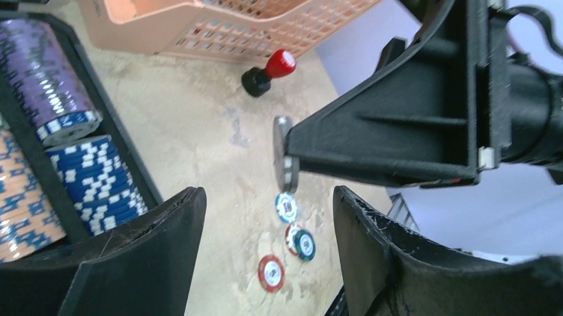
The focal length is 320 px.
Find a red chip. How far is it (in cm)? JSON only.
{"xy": [269, 267], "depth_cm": 36.3}
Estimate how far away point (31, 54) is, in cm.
19.7
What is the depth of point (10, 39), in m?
0.194
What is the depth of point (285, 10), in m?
0.531
